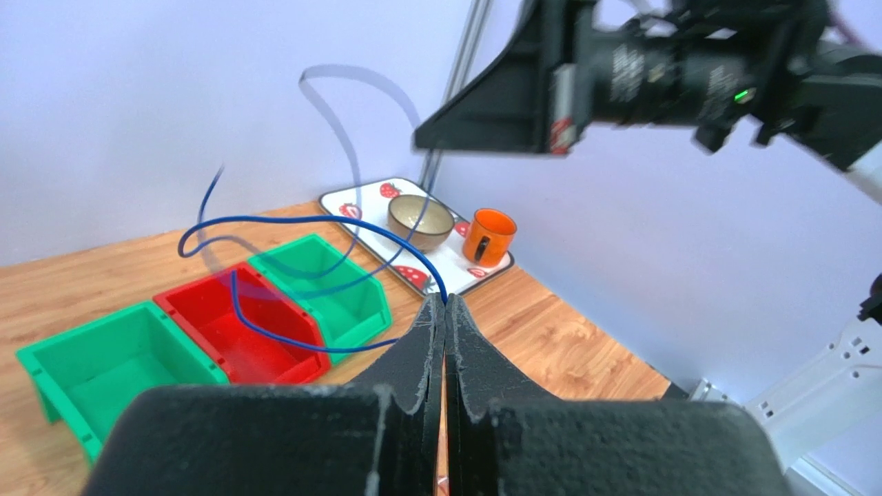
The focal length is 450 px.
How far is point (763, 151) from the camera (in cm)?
67.2
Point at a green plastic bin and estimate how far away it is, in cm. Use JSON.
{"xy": [93, 366], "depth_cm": 47.9}
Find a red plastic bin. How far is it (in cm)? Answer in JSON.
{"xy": [258, 360], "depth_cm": 57.0}
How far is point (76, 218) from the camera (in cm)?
59.8
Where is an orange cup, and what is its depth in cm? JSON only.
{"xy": [494, 228], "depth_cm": 89.2}
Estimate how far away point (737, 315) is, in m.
0.751
